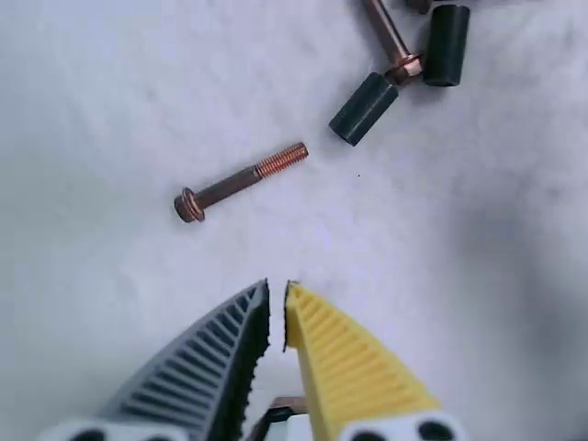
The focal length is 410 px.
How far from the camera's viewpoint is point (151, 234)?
0.827 ft

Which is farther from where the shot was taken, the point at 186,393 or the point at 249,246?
the point at 249,246

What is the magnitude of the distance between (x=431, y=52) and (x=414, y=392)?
7.21 inches

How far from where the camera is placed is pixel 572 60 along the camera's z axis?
217 millimetres

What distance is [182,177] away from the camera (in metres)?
0.247

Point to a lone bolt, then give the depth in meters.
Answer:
[241, 182], 0.239 meters

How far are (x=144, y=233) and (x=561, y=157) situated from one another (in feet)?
0.784

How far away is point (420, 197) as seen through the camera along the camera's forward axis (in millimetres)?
232

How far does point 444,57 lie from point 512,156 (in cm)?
6.6

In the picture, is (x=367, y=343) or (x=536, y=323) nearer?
(x=367, y=343)

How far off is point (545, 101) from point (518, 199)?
54mm

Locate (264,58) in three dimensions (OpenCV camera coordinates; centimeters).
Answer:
(-1.8, -9.3, 23.6)

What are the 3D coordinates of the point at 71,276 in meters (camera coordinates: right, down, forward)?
(-0.141, 0.034, 0.262)

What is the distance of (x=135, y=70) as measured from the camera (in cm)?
24.6

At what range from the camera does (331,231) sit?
0.239 meters

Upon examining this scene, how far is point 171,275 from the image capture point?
0.253 metres

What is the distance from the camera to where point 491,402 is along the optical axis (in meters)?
0.245
